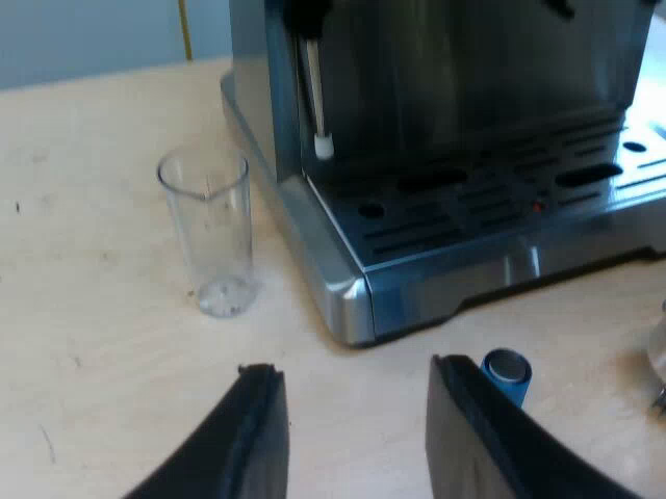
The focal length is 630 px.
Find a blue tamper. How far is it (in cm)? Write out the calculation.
Position in the image: (508, 372)
Edge pixels: (490, 351), (526, 388)
Size in the image = √((526 − 490)² + (388 − 351)²) = 52 px
True size ≈ 2.6 cm
Distance = focal length × true size / size in the image = 630 × 2.6 / 52 = 31.5 cm
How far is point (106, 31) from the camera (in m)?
1.147
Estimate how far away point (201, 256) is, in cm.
39.2
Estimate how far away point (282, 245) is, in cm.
49.0
